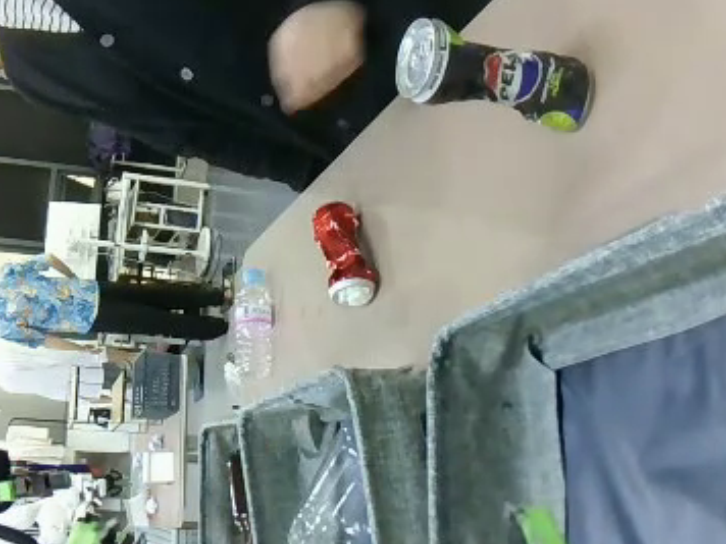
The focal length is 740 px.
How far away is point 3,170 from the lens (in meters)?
5.298

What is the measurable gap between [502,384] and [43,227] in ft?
18.199

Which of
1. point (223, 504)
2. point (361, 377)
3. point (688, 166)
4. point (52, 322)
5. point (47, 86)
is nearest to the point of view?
point (688, 166)

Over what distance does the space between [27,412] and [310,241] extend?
5.015 meters

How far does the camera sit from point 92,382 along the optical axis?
5069 millimetres

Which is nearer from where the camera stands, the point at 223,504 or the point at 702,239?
the point at 702,239

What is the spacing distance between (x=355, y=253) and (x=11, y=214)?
17.361ft

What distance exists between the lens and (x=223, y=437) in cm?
109.3

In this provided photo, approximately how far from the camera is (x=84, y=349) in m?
5.016

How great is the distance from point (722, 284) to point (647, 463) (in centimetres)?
11.7

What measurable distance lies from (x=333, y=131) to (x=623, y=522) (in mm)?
622

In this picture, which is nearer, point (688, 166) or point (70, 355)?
point (688, 166)

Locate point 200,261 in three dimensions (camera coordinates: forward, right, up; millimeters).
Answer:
(5501, -1233, 84)

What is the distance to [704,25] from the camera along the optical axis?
0.396 metres

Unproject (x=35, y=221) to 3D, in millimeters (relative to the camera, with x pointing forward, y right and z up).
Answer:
(5367, -2561, 430)

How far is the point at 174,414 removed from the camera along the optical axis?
2453 mm

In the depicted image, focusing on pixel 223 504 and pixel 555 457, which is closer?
pixel 555 457

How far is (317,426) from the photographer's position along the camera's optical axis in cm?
81.7

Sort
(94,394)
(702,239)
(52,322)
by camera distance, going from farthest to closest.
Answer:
(94,394) > (52,322) > (702,239)

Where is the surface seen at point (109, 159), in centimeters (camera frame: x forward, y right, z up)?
(538.4, -194.2, 88.7)

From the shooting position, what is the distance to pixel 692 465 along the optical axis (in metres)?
0.373

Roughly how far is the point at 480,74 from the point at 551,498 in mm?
286

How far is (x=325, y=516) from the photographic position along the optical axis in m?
0.790
